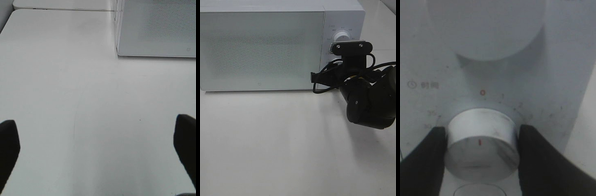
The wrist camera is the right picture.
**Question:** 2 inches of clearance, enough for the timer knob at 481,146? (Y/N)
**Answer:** Y

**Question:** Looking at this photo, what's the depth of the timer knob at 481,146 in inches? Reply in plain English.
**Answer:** Maybe 4.3 inches.

